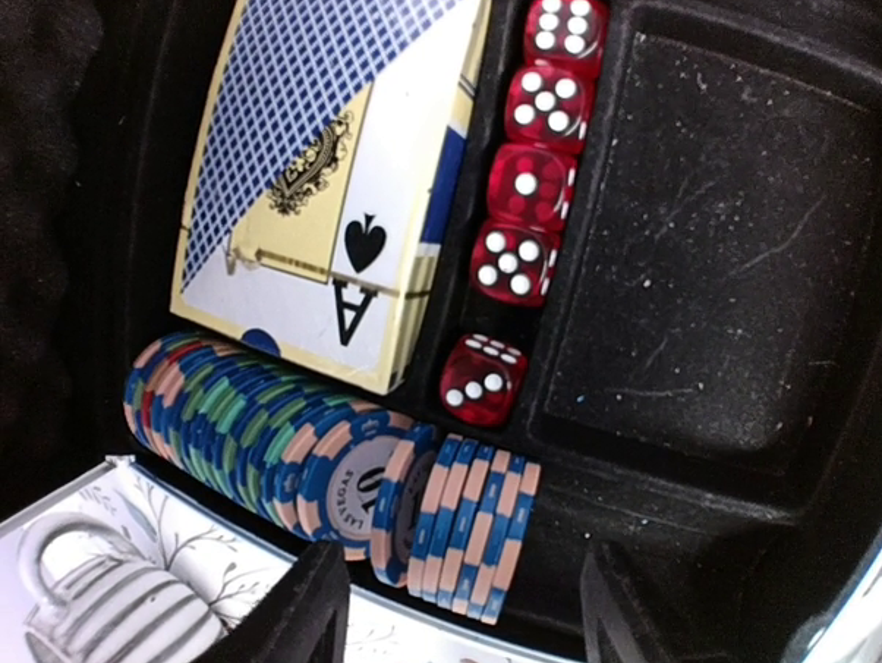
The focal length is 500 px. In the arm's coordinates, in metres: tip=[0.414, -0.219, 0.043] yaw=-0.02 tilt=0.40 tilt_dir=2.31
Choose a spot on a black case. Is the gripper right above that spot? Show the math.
Black case: at (727, 402)
Where the gripper would land: (466, 564)
Offset right in the picture ≈ 0.054 m
Offset up in the picture ≈ 0.028 m
Picture right, in the arm's axes = (cos(yaw), sin(yaw)) = (cos(-0.02), sin(-0.02)) = (1.000, -0.020)
Picture up, in the arm's axes = (-sin(yaw), cos(yaw)) = (0.020, 1.000)
Move = offset right × picture right + offset up × picture up = 0.054 × (1.000, -0.020) + 0.028 × (0.020, 1.000) = (0.055, 0.027) m
Target = tip + move = (0.414, -0.219) + (0.055, 0.027) = (0.469, -0.192) m
Distance to move = √(0.055² + 0.027²) = 0.061 m
Lined up (within 0.02 m)? 0.061 ≥ 0.02, so no
